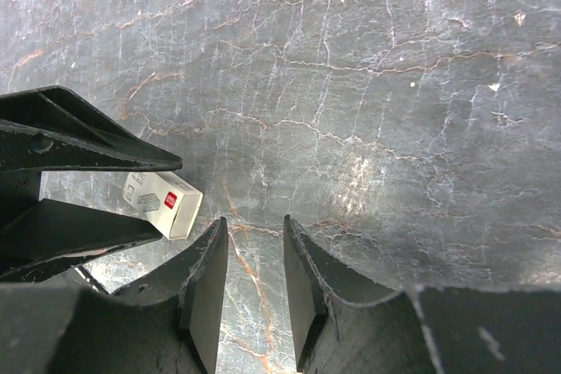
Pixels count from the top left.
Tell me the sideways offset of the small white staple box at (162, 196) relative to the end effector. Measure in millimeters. About 55 mm left.
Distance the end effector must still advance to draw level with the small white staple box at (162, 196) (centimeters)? Around 4.1 cm forward.
